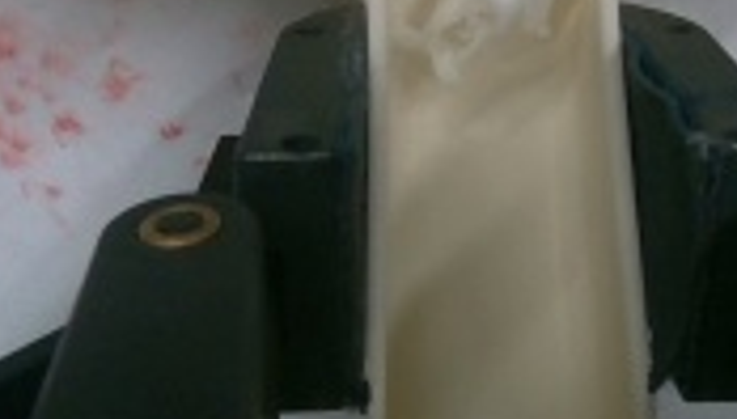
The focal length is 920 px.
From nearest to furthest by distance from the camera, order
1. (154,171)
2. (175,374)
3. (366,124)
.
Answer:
(175,374) → (366,124) → (154,171)

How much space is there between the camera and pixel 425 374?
96mm

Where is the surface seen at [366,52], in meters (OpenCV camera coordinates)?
(0.000, -0.015, 0.090)

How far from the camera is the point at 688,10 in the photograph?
4.40 inches

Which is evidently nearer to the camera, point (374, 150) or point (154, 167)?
point (374, 150)

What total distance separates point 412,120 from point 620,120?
0.076 ft

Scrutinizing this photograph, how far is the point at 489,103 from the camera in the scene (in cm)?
9.8

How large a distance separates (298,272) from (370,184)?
0.041 feet

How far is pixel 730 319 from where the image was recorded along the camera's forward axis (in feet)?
0.25

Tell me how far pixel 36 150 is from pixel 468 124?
56 millimetres

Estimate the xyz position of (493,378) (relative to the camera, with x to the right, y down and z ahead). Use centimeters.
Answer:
(1.3, 1.7, 9.6)

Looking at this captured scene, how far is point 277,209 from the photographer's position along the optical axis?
0.07 meters

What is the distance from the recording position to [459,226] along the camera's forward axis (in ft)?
0.32

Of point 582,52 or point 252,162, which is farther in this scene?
point 582,52

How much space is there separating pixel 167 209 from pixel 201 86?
0.158 feet

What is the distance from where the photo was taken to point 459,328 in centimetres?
9.6

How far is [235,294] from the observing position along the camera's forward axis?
0.212 feet

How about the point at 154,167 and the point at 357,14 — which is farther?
the point at 154,167

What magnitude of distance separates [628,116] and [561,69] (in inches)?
0.52

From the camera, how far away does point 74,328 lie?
62mm

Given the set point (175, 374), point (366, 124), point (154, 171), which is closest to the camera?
point (175, 374)

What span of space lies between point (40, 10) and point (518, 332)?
0.07 metres

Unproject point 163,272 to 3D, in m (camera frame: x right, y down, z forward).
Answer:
(-0.014, 0.004, 0.067)
